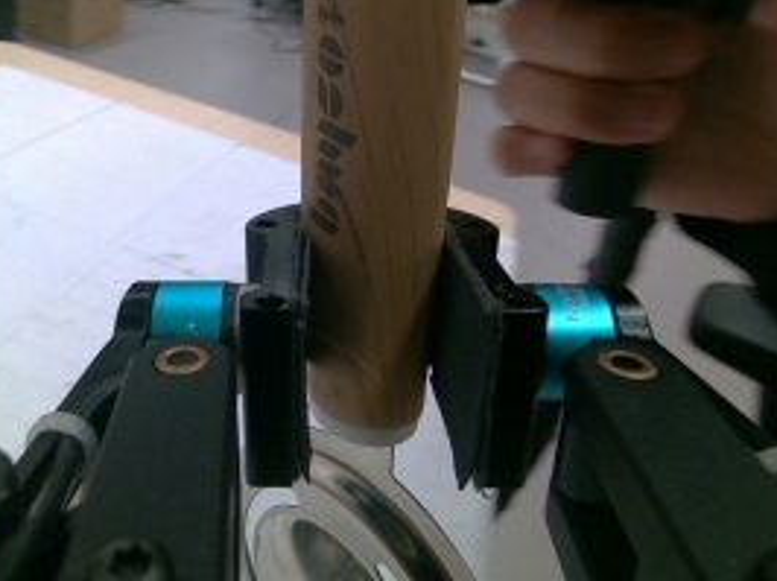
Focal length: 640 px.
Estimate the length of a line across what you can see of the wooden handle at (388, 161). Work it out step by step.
Physical size: about 2.0 cm
Edges: (304, 159), (447, 164)
Size in pixels = sqrt((447 - 304)^2 + (164 - 159)^2) = 143 px
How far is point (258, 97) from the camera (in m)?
2.444
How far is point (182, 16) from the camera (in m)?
3.221
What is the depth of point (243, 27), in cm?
327.4
